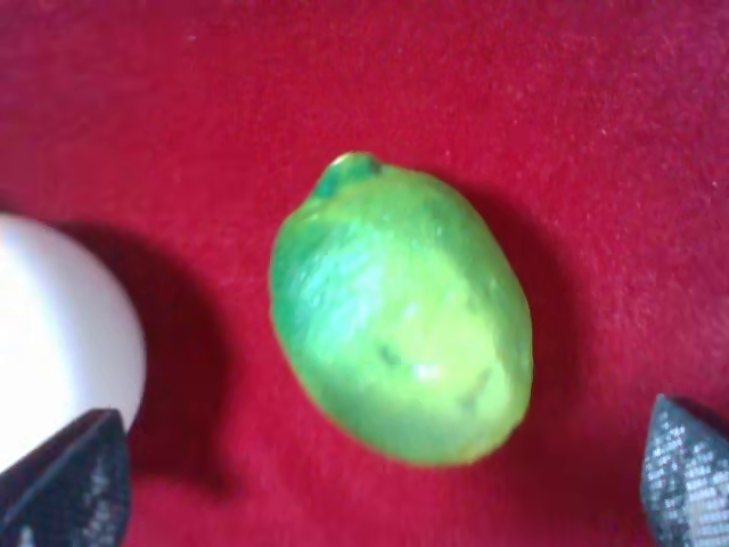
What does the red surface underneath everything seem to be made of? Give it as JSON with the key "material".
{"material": "fabric"}

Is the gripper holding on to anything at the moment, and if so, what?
No, it's holding nothing

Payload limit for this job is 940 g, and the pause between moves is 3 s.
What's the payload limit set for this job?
940 g

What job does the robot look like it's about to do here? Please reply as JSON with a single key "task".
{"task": "picking up the green fruit"}

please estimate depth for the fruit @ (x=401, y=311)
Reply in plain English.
It's roughly 0.155 m from the lens.

